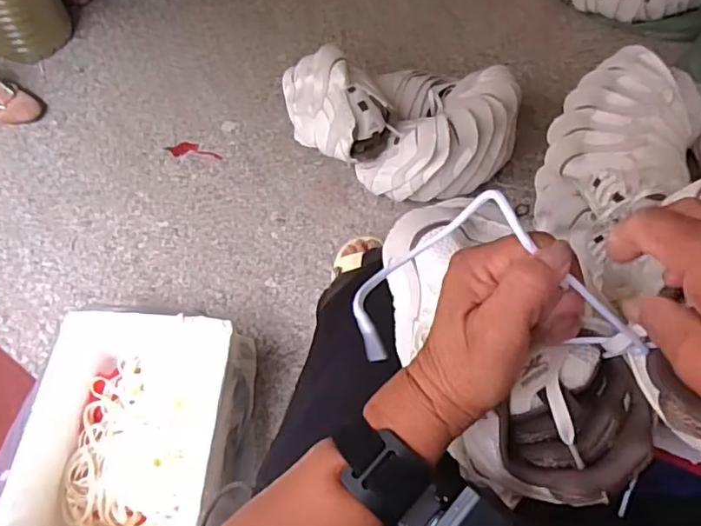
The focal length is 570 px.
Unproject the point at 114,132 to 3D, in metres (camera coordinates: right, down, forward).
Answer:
(-0.516, -0.284, 1.230)

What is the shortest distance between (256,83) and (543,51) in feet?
2.283

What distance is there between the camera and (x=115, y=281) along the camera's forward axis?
105.2cm

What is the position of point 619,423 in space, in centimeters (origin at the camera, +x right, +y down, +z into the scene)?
(15.7, 9.4, 33.8)

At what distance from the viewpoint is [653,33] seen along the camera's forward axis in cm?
138.7

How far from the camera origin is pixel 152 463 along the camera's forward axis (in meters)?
0.816

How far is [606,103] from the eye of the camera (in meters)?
0.911

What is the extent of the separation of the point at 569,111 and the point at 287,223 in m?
0.536

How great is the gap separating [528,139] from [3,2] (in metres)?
1.162

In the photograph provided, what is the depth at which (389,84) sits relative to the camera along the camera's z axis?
1.114 meters

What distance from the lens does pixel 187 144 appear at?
121.9 cm

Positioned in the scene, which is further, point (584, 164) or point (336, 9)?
point (336, 9)

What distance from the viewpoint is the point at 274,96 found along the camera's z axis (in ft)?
4.231

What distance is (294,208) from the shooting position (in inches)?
44.67

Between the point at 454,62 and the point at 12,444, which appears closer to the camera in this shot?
the point at 12,444

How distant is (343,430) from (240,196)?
0.905 metres

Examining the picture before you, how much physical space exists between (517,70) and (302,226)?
24.26 inches

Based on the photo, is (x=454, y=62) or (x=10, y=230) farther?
(x=454, y=62)

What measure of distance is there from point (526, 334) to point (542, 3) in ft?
4.707

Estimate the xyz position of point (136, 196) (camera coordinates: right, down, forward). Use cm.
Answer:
(-43.7, -13.4, 115.1)

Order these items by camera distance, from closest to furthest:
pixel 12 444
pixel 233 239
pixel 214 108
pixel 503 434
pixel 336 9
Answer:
pixel 503 434
pixel 12 444
pixel 233 239
pixel 214 108
pixel 336 9

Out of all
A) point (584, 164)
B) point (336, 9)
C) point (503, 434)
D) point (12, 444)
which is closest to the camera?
point (503, 434)

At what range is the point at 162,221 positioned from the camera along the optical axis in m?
1.118
